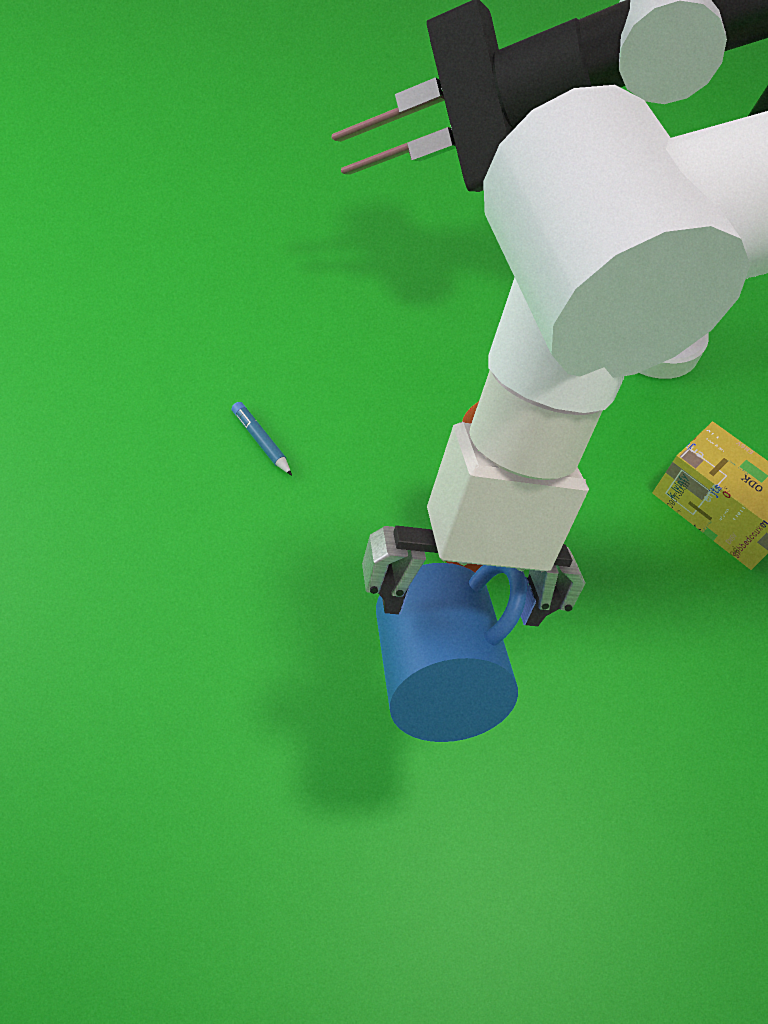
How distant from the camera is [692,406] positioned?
924 millimetres

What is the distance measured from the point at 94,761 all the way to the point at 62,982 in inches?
6.45

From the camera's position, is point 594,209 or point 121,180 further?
point 121,180

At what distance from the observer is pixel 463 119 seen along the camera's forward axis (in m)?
0.73

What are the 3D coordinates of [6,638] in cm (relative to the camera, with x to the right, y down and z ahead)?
(-35.1, 11.8, 73.0)

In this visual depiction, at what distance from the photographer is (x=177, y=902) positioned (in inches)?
24.66

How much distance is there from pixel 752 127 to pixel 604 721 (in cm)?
54.0

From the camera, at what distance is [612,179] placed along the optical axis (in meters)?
0.30

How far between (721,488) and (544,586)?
407mm

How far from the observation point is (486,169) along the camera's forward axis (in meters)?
0.74

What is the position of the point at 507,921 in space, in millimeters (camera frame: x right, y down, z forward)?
(100, 330, 633)

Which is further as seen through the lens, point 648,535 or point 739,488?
point 648,535

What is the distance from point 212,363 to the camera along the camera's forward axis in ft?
3.00

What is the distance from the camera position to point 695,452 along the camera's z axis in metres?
0.80

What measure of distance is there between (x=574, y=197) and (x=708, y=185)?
0.05m

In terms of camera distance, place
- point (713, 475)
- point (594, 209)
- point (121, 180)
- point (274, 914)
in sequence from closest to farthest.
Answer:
point (594, 209)
point (274, 914)
point (713, 475)
point (121, 180)

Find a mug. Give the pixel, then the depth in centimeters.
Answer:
[450,653], 44.8 centimeters

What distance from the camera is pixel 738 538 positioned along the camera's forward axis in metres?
0.80
